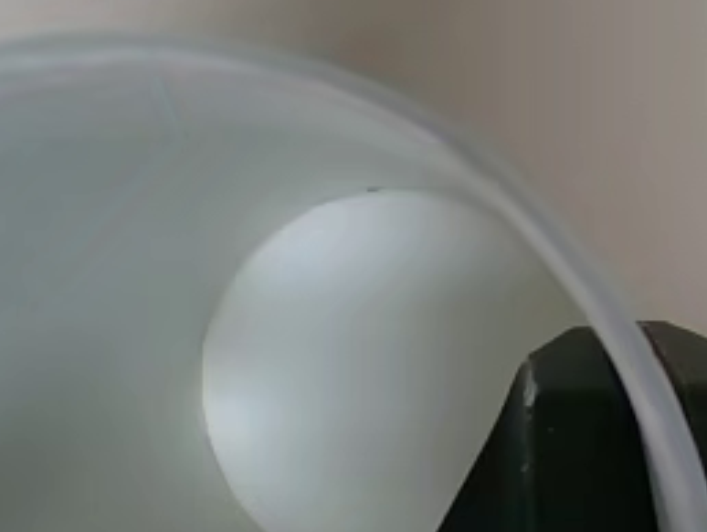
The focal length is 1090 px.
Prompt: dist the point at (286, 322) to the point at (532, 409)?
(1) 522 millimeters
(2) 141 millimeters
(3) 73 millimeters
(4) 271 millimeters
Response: (3)

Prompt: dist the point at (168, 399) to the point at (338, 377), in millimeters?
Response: 21 millimeters

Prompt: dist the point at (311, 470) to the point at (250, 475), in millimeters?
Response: 9 millimeters

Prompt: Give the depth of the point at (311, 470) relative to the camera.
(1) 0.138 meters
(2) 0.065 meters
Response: (1)

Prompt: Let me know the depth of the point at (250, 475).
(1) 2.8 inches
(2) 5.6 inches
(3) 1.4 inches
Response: (2)

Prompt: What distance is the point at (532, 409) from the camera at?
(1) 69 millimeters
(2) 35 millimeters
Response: (1)

